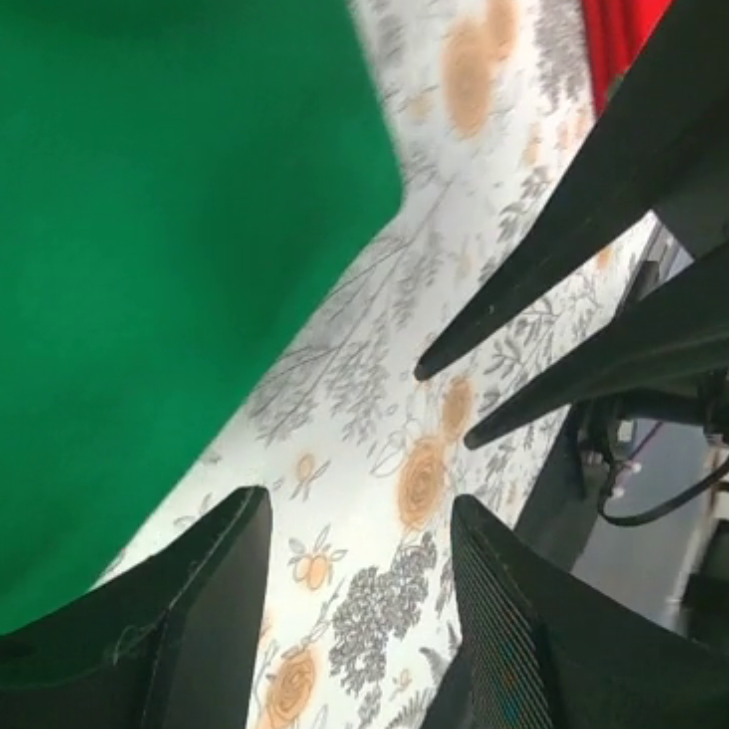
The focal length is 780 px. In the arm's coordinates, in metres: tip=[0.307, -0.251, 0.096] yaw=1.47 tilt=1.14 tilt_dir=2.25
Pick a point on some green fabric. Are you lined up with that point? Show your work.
Green fabric: pixel (64, 170)
Spot straight below the gripper: (155, 466)
Gap right in the picture ≈ -0.020 m
Gap up in the picture ≈ 0.062 m
Picture right, in the arm's axes = (cos(yaw), sin(yaw)) = (cos(1.47), sin(1.47)) = (0.101, 0.995)
Picture up, in the arm's axes = (-sin(yaw), cos(yaw)) = (-0.995, 0.101)
Move = gap right × picture right + gap up × picture up = -0.020 × (0.101, 0.995) + 0.062 × (-0.995, 0.101) = (-0.064, -0.014) m
Goal = tip + move = (0.307, -0.251) + (-0.064, -0.014) = (0.243, -0.265) m
Length of the move = √((-0.064)² + (-0.014)²) = 0.066 m
Lined up (within 0.02 m)? 0.066 ≥ 0.02, so no
